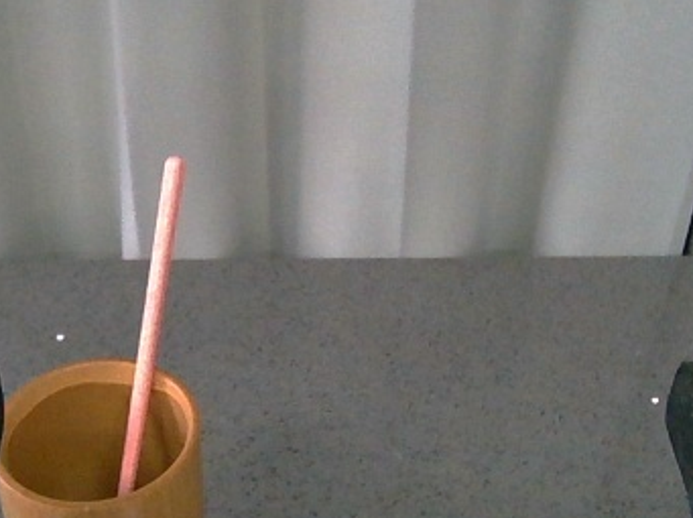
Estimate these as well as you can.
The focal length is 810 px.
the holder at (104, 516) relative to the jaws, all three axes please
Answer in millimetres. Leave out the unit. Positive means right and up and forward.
-61, -169, 115

